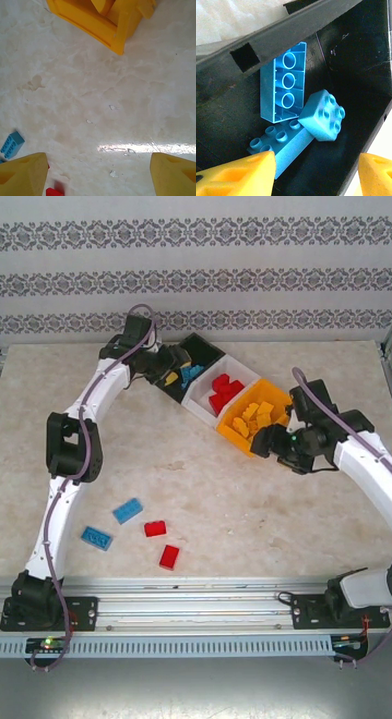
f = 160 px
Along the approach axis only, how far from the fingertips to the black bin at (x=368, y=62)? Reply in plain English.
Roughly 8.9 cm ahead of the tips.

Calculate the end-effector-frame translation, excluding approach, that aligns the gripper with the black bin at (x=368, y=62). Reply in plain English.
Jog 5.0 cm right and 3.6 cm up.

